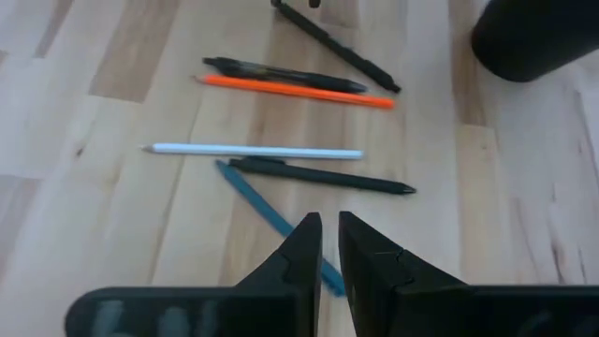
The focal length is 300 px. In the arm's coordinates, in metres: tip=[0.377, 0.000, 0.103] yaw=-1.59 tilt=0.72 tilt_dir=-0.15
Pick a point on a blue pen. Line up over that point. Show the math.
Blue pen: pixel (331, 275)
Going straight down, the gripper lands at: (296, 251)
Error right in the picture ≈ 0.023 m
Error up in the picture ≈ -0.017 m
Picture right, in the arm's axes = (cos(yaw), sin(yaw)) = (cos(-1.59), sin(-1.59)) = (-0.019, -1.000)
Picture up, in the arm's axes = (-sin(yaw), cos(yaw)) = (1.000, -0.019)
Move = error right × picture right + error up × picture up = 0.023 × (-0.019, -1.000) + (-0.017) × (1.000, -0.019) = (-0.017, -0.023) m
New position = tip + move = (0.377, 0.000) + (-0.017, -0.023) = (0.360, -0.023) m
Distance to move = √((-0.017)² + (-0.023)²) = 0.029 m
Lined up already (within 0.02 m)? 0.029 ≥ 0.02, so no
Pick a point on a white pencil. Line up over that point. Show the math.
White pencil: pixel (161, 148)
Going straight down, the gripper lands at: (296, 251)
Error right in the picture ≈ -0.105 m
Error up in the picture ≈ 0.074 m
Picture right, in the arm's axes = (cos(yaw), sin(yaw)) = (cos(-1.59), sin(-1.59)) = (-0.019, -1.000)
Picture up, in the arm's axes = (-sin(yaw), cos(yaw)) = (1.000, -0.019)
Move = error right × picture right + error up × picture up = -0.105 × (-0.019, -1.000) + 0.074 × (1.000, -0.019) = (0.076, 0.104) m
New position = tip + move = (0.377, 0.000) + (0.076, 0.104) = (0.453, 0.104) m
Distance to move = √(0.076² + 0.104²) = 0.129 m
Lined up already (within 0.02 m)? 0.129 ≥ 0.02, so no
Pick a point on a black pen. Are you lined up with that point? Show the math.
Black pen: pixel (267, 167)
Going straight down, the gripper lands at: (296, 251)
Error right in the picture ≈ -0.024 m
Error up in the picture ≈ 0.062 m
Picture right, in the arm's axes = (cos(yaw), sin(yaw)) = (cos(-1.59), sin(-1.59)) = (-0.019, -1.000)
Picture up, in the arm's axes = (-sin(yaw), cos(yaw)) = (1.000, -0.019)
Move = error right × picture right + error up × picture up = -0.024 × (-0.019, -1.000) + 0.062 × (1.000, -0.019) = (0.062, 0.023) m
New position = tip + move = (0.377, 0.000) + (0.062, 0.023) = (0.439, 0.023) m
Distance to move = √(0.062² + 0.023²) = 0.066 m
Lined up (within 0.02 m)? 0.066 ≥ 0.02, so no
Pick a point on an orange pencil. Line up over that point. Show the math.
Orange pencil: pixel (269, 87)
Going straight down, the gripper lands at: (296, 251)
Error right in the picture ≈ -0.026 m
Error up in the picture ≈ 0.135 m
Picture right, in the arm's axes = (cos(yaw), sin(yaw)) = (cos(-1.59), sin(-1.59)) = (-0.019, -1.000)
Picture up, in the arm's axes = (-sin(yaw), cos(yaw)) = (1.000, -0.019)
Move = error right × picture right + error up × picture up = -0.026 × (-0.019, -1.000) + 0.135 × (1.000, -0.019) = (0.135, 0.023) m
New position = tip + move = (0.377, 0.000) + (0.135, 0.023) = (0.512, 0.023) m
Distance to move = √(0.135² + 0.023²) = 0.137 m
Lined up already (within 0.02 m)? 0.137 ≥ 0.02, so no
